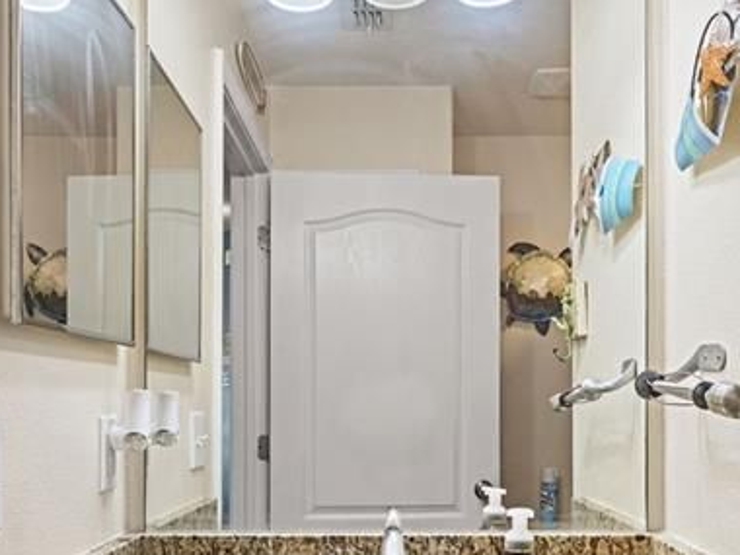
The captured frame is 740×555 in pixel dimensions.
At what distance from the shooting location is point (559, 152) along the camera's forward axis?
1.71 m

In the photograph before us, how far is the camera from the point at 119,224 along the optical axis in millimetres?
1566

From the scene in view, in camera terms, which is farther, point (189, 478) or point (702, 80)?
point (189, 478)

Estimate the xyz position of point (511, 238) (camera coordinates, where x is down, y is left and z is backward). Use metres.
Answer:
(-0.06, -0.22, -1.69)

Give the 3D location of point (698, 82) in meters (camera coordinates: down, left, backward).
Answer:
(-0.23, -0.39, -1.29)

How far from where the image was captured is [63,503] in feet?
4.37

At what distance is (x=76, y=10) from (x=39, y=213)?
301 millimetres

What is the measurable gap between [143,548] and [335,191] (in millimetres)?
635

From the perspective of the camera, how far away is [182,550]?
1.61 metres

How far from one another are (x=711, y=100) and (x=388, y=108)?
0.60 meters

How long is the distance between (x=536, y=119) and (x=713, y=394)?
74cm

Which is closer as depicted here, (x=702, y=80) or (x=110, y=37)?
(x=702, y=80)

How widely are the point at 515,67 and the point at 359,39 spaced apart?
0.82 feet

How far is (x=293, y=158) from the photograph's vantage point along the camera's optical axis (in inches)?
68.0

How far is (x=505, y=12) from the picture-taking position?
1.74m

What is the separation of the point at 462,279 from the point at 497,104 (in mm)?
281

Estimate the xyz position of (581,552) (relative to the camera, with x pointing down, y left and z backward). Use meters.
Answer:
(0.42, -0.33, -1.58)

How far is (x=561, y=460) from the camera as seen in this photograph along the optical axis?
5.43ft

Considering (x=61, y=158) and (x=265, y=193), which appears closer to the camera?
(x=61, y=158)

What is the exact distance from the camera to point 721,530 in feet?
4.31

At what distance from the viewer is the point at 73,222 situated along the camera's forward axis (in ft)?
4.47
